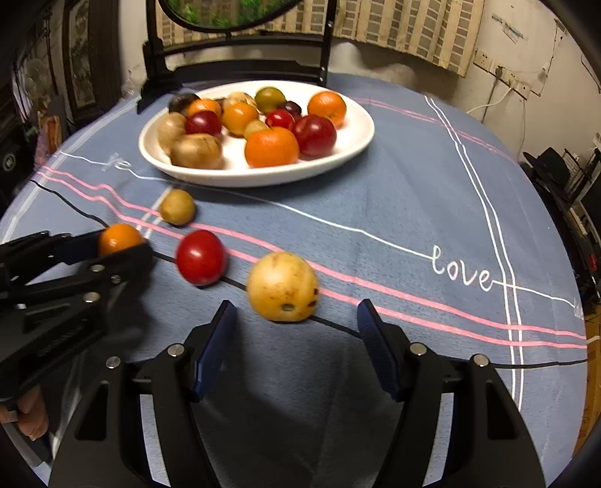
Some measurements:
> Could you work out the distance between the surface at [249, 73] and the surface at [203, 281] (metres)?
0.381 metres
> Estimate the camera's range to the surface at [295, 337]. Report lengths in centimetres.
11.9 centimetres
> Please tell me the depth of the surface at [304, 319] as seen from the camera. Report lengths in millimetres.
126 millimetres
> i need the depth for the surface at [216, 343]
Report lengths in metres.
0.087 metres
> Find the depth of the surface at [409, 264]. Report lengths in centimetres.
14.8 centimetres
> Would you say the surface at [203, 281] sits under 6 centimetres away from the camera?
No
